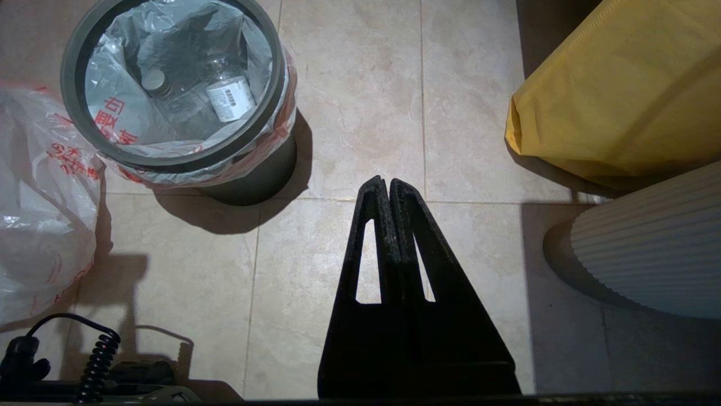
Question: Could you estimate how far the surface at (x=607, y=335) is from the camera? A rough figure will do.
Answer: 61 centimetres

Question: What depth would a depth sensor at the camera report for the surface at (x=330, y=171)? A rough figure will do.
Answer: 69 centimetres

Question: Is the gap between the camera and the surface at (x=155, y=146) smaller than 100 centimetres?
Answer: Yes

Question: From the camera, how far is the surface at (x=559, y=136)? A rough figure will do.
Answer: 56 centimetres

